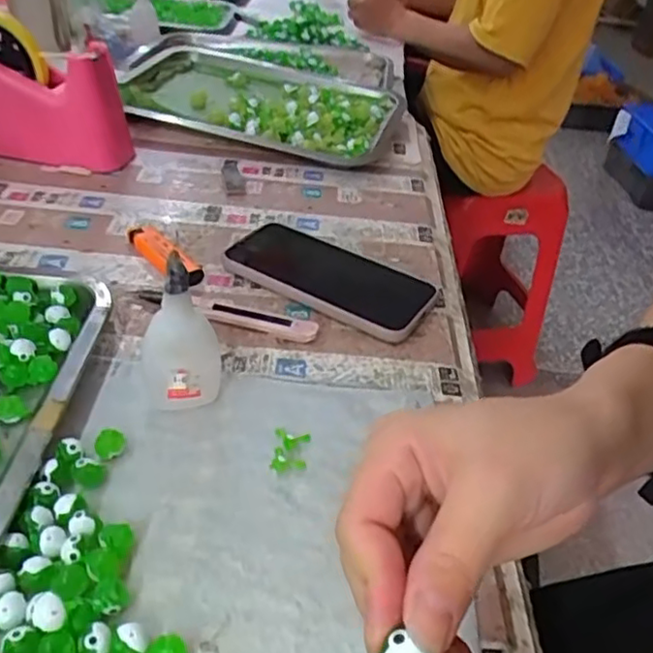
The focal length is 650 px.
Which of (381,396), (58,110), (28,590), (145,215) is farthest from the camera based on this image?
(58,110)

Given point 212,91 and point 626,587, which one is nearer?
point 626,587

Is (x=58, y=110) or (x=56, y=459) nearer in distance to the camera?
(x=56, y=459)

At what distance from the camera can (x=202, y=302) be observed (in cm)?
47.0

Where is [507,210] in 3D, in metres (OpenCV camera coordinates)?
(0.378, -0.242, 1.355)

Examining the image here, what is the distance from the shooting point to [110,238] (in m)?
0.535

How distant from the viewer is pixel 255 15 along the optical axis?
1.105 meters

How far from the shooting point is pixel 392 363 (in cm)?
44.3

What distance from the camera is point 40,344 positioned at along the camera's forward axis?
1.330ft

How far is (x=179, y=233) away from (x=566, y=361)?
1.515m

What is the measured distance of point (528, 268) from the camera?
7.126 ft

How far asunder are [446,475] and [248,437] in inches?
7.55

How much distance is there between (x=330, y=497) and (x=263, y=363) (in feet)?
0.386

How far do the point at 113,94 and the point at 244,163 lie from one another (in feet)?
0.487

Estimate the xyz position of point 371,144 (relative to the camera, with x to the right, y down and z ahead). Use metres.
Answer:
(0.048, -0.194, 0.691)

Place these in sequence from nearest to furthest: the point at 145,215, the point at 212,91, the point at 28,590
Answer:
the point at 28,590 → the point at 145,215 → the point at 212,91

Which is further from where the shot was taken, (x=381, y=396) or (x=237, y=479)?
(x=381, y=396)

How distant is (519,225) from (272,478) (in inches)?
45.30

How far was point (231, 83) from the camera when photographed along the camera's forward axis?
0.783m

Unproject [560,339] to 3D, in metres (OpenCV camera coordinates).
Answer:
(0.696, 0.039, 1.930)

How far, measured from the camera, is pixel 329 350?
0.449 meters

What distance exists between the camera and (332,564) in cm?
32.0

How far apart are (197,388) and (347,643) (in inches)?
6.57
